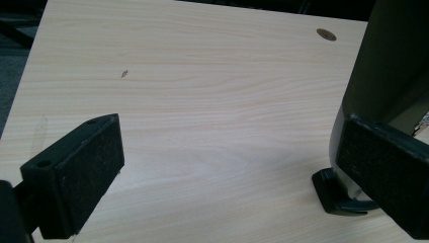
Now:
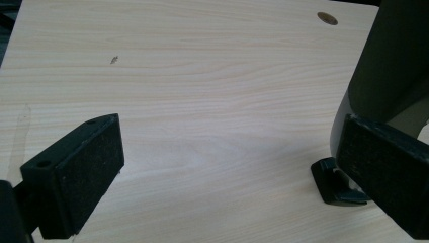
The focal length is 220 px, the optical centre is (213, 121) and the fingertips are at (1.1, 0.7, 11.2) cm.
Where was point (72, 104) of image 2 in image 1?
[85, 115]
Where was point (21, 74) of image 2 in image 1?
[39, 87]
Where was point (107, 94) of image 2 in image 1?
[118, 106]
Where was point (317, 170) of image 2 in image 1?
[318, 180]
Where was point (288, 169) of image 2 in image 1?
[290, 179]
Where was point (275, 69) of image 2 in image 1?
[277, 83]
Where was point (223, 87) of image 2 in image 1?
[227, 100]
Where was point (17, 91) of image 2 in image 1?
[35, 103]
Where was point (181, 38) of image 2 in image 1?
[187, 54]
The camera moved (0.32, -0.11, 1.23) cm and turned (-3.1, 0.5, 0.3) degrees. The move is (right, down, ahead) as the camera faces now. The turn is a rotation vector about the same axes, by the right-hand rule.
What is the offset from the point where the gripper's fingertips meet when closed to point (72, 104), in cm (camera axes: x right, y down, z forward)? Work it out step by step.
Match in image 1: (85, 115)
Lens distortion: small
Corrected for the turn = (85, 115) rotated by (3.1, -0.5, -0.3) degrees = (82, 104)
Parallax in x = 82 - 72 = 10 px
Pixels from centre = 82 - 213 = -131 px
Depth = (focal length * move right - pixels from centre * move ahead) / parallax = (220 * 0.32 - (-131) * 1.23) / 10 = (70.4 - (-161.13)) / 10 = 231.53 / 10 = 23.2 cm
Right of the camera ~ -15.1 cm
Down from the camera ~ -1.7 cm
From the fingertips = (right, down, depth) - fingertips = (-15.1, -1.7, 23.2) - (1.1, 0.7, 11.2) = (-16.2, -2.4, 12.0) cm
Between the fingers? no
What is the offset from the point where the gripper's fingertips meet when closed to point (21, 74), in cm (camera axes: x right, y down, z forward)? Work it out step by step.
Match in image 1: (39, 87)
Lens distortion: small
Corrected for the turn = (39, 87) rotated by (3.1, -0.5, -0.3) degrees = (34, 75)
Parallax in x = 34 - 21 = 13 px
Pixels from centre = 34 - 213 = -179 px
Depth = (focal length * move right - pixels from centre * move ahead) / parallax = (220 * 0.32 - (-179) * 1.23) / 13 = (70.4 - (-220.17)) / 13 = 290.57 / 13 = 22.4 cm
Right of the camera ~ -19.8 cm
Down from the camera ~ -4.8 cm
From the fingertips = (right, down, depth) - fingertips = (-19.8, -4.8, 22.4) - (1.1, 0.7, 11.2) = (-20.9, -5.5, 11.2) cm
Between the fingers? no
